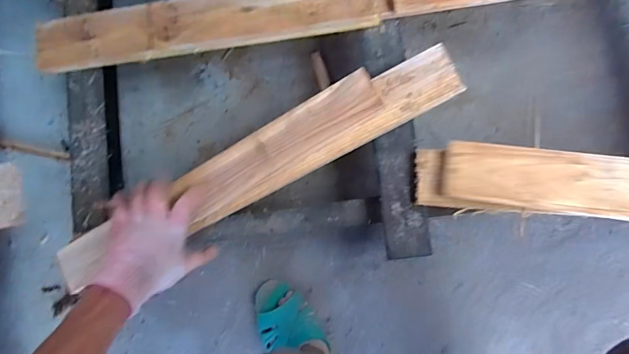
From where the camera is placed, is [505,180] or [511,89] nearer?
[505,180]

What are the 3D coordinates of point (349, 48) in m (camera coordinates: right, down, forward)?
(0.062, -0.221, 0.662)

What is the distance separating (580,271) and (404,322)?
0.282 m

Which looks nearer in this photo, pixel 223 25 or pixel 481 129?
pixel 223 25

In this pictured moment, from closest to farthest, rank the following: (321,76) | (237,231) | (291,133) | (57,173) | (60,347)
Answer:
(60,347)
(291,133)
(237,231)
(321,76)
(57,173)

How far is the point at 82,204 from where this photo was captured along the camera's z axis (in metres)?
0.600

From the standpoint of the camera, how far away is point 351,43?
0.659 metres

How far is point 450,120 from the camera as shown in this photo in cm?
62.9

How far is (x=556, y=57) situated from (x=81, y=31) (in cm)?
74.1

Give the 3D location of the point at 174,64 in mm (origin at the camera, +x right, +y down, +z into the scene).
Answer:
(-251, -203, 714)

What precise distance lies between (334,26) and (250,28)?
4.57 inches

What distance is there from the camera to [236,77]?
0.708 m

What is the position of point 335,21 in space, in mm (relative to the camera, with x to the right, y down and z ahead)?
(30, -216, 532)

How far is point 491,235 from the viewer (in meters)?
0.598

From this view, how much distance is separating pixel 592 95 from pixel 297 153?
0.498 metres

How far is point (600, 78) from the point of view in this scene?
23.96 inches

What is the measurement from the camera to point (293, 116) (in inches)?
20.56

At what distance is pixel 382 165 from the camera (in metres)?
0.519

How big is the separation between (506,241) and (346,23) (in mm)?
411

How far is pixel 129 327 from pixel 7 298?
227 mm

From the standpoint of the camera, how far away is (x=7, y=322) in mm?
732

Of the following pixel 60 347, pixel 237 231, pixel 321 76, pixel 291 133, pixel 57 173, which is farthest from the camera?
pixel 57 173
